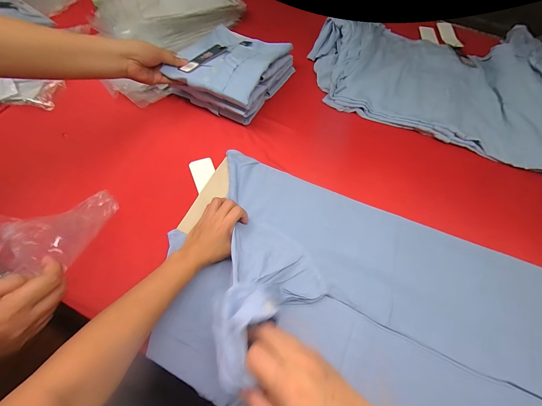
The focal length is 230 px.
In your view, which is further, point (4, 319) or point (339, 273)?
point (339, 273)

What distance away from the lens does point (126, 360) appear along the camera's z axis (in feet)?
0.940

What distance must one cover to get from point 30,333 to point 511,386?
2.144 feet

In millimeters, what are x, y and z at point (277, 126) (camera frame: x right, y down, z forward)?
(15, -188, 579)

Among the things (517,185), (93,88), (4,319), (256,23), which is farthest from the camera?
(256,23)

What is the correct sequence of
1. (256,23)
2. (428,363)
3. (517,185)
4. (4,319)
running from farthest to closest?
(256,23) → (517,185) → (428,363) → (4,319)

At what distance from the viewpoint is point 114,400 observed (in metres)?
0.747

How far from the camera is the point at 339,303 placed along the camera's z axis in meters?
0.391

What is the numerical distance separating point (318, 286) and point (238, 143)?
1.151ft

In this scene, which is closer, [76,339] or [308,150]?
[76,339]

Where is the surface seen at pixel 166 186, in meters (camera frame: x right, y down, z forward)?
(-0.230, -0.037, 0.516)

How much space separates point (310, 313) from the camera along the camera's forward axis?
1.271 feet

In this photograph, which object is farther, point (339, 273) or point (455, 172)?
point (455, 172)

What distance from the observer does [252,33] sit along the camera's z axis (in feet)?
2.303

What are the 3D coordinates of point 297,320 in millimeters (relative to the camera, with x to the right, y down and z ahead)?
(44, 192, 383)

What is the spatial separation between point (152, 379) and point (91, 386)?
769 mm

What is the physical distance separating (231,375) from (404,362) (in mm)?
295

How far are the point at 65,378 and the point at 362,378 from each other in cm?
37.2

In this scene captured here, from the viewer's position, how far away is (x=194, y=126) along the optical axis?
0.559 m

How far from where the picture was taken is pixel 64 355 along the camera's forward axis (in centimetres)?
24.9

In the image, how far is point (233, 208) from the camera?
41.7 centimetres

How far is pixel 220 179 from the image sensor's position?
1.604 ft

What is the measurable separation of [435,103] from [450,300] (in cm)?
46.9
